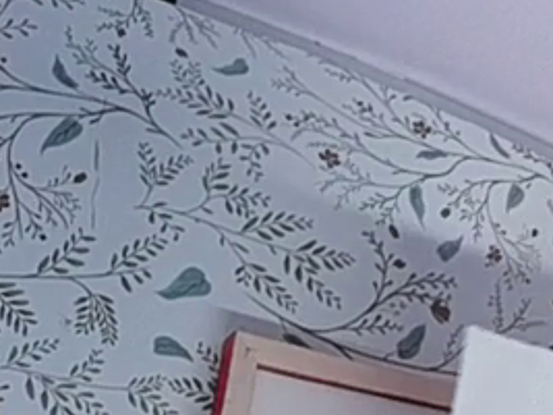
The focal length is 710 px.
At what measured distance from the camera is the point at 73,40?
0.44 metres

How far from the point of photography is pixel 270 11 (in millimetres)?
526

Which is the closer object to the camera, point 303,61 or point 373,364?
point 373,364

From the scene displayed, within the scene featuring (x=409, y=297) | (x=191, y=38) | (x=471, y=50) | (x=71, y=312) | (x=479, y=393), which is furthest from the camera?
(x=471, y=50)

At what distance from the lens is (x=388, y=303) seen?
1.461 ft

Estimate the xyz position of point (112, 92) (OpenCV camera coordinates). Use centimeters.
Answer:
(-10.4, -7.3, 43.7)

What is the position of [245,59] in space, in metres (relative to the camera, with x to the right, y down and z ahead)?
(-0.022, -0.105, 0.492)

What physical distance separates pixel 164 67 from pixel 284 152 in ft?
0.32

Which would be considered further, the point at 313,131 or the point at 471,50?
the point at 471,50

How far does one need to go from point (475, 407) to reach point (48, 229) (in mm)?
243

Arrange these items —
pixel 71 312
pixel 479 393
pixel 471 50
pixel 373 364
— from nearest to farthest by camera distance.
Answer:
pixel 479 393 < pixel 71 312 < pixel 373 364 < pixel 471 50

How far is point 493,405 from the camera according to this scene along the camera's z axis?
28.1cm

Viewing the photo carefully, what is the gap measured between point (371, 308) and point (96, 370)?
0.579 ft

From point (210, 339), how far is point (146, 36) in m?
0.21

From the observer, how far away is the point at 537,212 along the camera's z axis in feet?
1.77

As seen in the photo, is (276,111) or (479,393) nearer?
(479,393)

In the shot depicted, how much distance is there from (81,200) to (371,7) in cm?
26.0

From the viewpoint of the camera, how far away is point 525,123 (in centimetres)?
58.2

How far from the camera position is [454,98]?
566 millimetres

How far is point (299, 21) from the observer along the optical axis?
1.743ft

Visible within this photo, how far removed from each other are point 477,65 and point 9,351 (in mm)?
404

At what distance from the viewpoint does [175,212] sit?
1.364 ft

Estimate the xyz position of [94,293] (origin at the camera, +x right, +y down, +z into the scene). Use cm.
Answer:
(-9.9, 4.7, 37.4)
